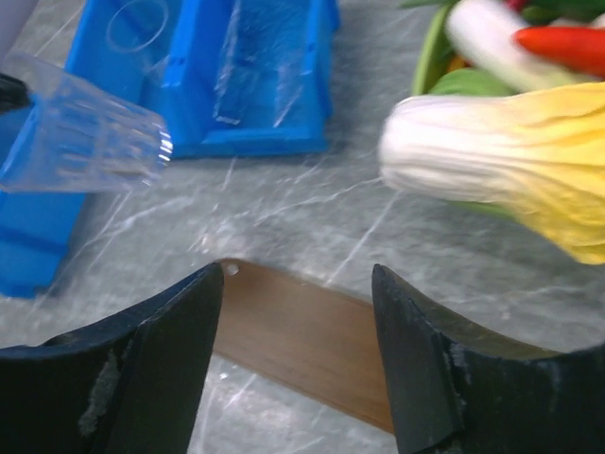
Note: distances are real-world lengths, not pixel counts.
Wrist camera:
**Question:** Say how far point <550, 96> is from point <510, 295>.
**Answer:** roughly 19.3cm

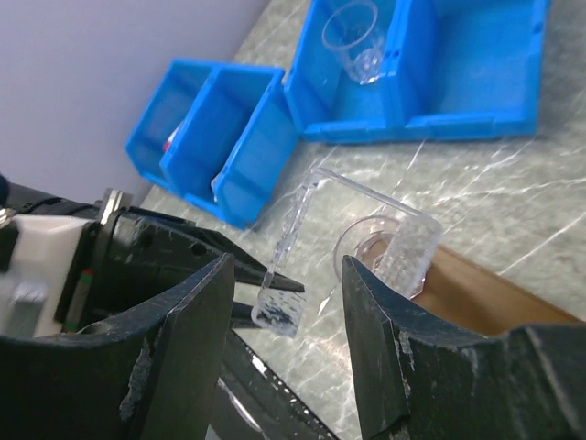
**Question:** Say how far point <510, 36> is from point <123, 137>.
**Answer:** roughly 71.1cm

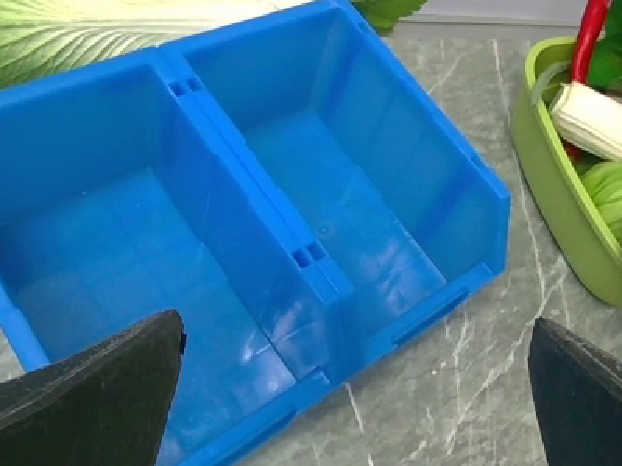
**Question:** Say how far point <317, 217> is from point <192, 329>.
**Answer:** roughly 13.5cm

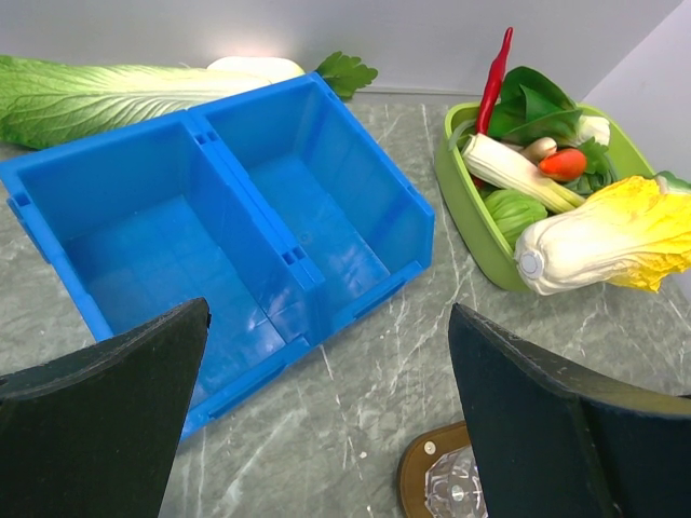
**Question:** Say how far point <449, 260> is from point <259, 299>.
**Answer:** roughly 25.2cm

